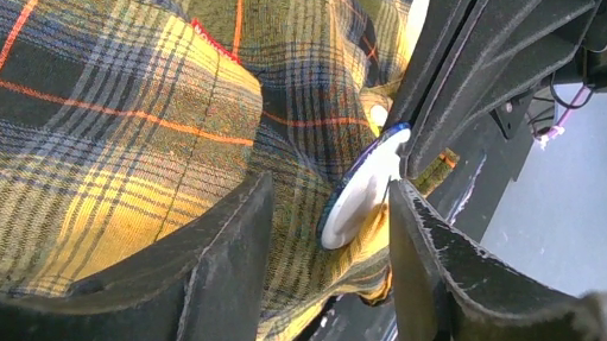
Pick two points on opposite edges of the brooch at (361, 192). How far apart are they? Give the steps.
True size ≈ 4.2 cm
Edges: (324, 249), (408, 122)
Apparent size = √((408 − 324)² + (249 − 122)²) = 152 px
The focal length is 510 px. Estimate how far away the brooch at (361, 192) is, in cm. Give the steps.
Depth = focal length × true size / apparent size = 510 × 4.2 / 152 = 14.1 cm
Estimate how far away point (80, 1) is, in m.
0.163
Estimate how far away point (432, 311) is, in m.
0.066
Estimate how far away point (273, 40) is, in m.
0.209
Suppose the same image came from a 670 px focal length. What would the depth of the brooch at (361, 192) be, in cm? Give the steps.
Depth = focal length × true size / apparent size = 670 × 4.2 / 152 = 18.5 cm
